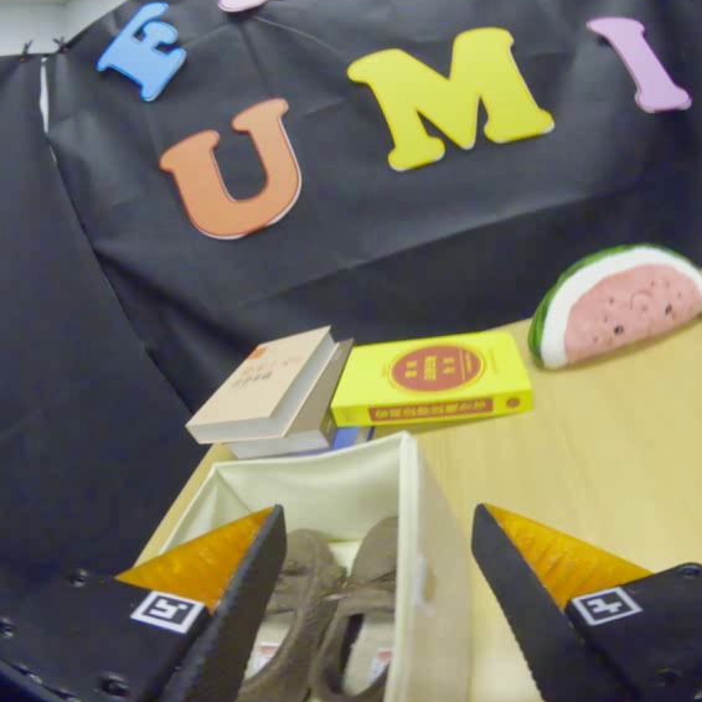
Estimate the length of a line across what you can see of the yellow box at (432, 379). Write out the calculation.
Real size ≈ 27.1 cm
Opposite edges: (337, 390), (527, 369)
Size in the image = √((527 − 337)² + (390 − 369)²) = 191 px
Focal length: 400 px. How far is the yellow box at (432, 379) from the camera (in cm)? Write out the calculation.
Depth = focal length × real size ÷ size in the image = 400 × 27.1 ÷ 191 = 56.8 cm
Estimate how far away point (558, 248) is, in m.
0.777
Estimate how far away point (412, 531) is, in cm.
21.2
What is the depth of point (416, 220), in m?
0.785
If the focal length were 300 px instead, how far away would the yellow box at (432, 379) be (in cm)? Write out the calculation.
Depth = focal length × real size ÷ size in the image = 300 × 27.1 ÷ 191 = 42.6 cm
